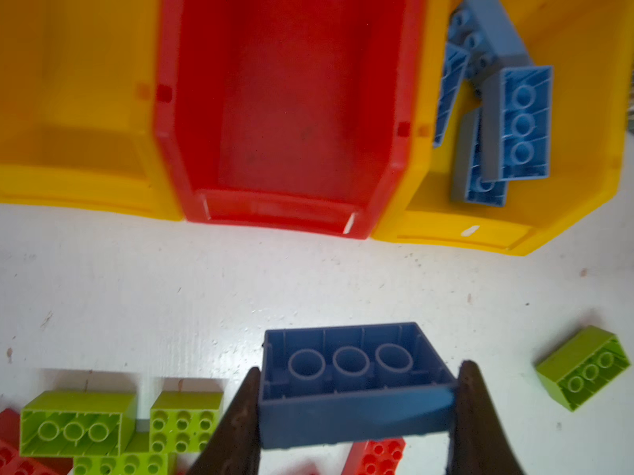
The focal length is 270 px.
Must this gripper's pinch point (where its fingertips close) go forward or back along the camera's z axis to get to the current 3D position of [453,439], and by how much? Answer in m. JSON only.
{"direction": "back", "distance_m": 0.029}

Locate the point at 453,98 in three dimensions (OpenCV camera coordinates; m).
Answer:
(0.094, -0.090, 0.184)

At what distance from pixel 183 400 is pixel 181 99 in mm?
196

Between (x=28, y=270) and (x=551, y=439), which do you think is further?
(x=551, y=439)

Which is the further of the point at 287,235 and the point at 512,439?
the point at 512,439

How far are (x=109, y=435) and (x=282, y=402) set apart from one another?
19.7 cm

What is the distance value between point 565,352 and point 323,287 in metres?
0.220

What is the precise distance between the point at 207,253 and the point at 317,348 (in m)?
0.135

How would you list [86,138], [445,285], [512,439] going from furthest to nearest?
[512,439] → [445,285] → [86,138]

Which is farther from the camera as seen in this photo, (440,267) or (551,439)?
(551,439)

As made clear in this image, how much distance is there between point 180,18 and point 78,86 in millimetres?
122

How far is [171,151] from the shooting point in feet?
0.409

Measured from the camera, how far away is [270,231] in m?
0.206

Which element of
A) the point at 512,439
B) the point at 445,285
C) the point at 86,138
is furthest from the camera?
the point at 512,439

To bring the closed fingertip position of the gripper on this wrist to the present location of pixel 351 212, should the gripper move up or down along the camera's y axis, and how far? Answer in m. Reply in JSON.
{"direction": "up", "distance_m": 0.064}

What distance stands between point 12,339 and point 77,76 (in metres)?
0.183

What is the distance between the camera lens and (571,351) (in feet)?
0.777

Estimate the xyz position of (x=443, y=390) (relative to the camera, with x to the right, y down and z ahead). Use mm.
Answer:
(37, 42, 80)

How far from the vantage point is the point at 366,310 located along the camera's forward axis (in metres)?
0.222

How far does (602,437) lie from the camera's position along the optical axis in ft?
0.866

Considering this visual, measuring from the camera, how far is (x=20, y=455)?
17.7cm

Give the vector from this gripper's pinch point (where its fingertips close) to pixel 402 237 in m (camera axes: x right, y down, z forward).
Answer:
(0.061, -0.049, 0.087)

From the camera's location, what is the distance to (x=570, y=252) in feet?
0.789

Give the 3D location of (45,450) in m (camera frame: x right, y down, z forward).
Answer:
(-0.186, 0.136, 0.180)

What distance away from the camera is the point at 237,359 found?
21.2cm

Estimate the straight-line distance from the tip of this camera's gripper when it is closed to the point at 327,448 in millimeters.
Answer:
180

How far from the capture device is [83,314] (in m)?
0.195
